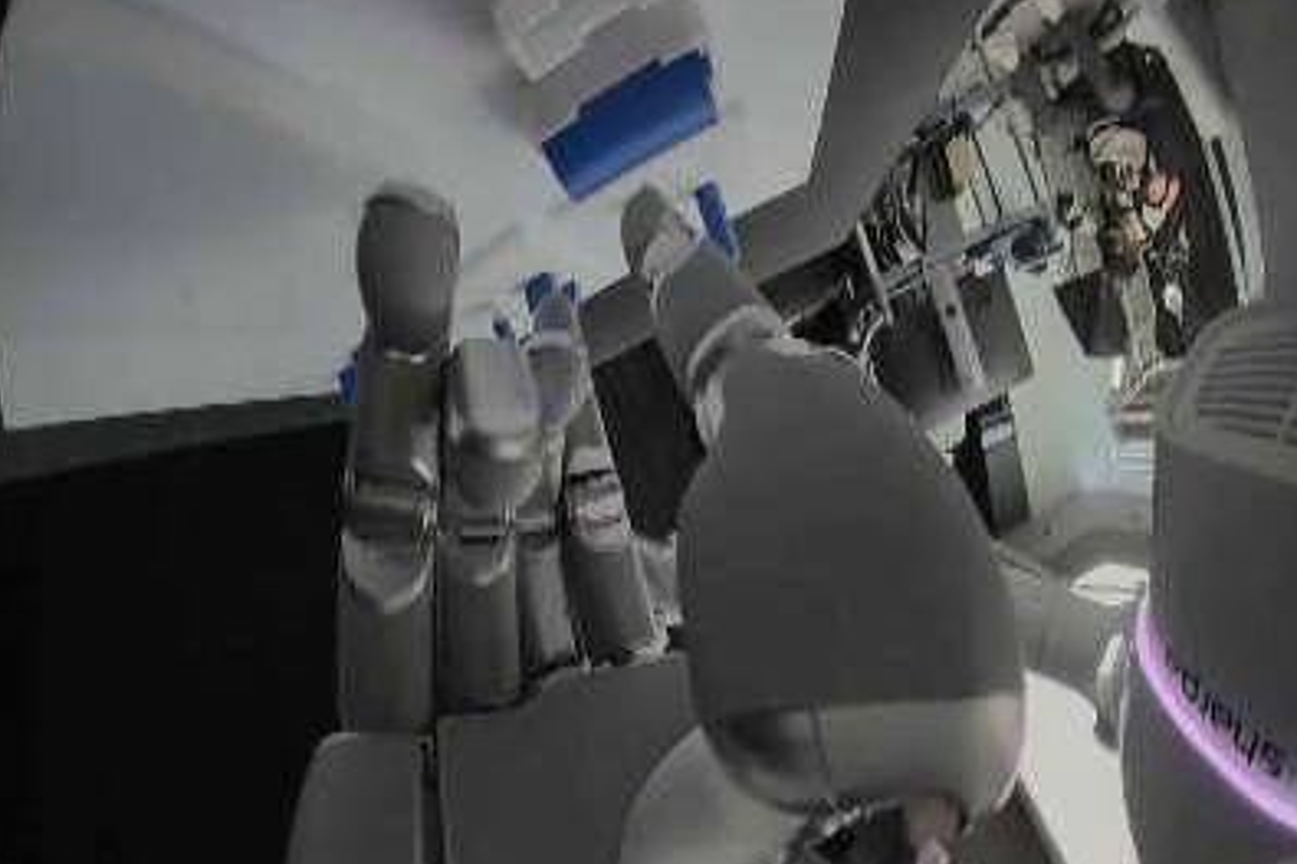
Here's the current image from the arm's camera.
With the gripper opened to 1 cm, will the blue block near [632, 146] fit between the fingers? no
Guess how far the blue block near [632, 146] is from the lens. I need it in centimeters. around 14.3 cm
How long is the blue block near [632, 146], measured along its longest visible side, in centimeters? around 6.0 cm
